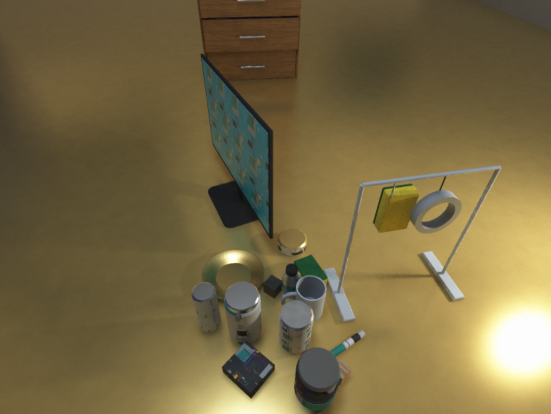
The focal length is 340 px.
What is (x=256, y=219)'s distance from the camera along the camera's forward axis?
1101 millimetres

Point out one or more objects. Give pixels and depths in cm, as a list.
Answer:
- jar [317,378]: 64.0 cm
- can [295,326]: 71.3 cm
- cube [272,286]: 87.4 cm

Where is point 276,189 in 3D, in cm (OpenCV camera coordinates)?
(0.4, -6.3, 122.6)

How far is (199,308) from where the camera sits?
0.746 metres

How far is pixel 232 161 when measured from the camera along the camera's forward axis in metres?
1.088

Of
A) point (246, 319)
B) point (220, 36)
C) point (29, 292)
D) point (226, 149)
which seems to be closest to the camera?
point (246, 319)

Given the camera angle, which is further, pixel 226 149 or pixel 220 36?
pixel 220 36

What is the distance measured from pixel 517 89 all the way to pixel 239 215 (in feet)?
5.870

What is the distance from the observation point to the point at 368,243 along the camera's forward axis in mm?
1036

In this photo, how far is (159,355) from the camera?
0.776 m

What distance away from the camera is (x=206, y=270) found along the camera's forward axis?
935mm

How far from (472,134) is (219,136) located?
1.134m

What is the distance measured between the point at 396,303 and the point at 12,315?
96.5 centimetres

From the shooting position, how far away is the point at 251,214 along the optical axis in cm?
111.4

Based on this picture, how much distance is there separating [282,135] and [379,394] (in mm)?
1075

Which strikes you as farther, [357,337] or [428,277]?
[428,277]

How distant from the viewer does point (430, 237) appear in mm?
1056

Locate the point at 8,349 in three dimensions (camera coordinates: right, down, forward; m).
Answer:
(-0.612, 0.326, 0.785)
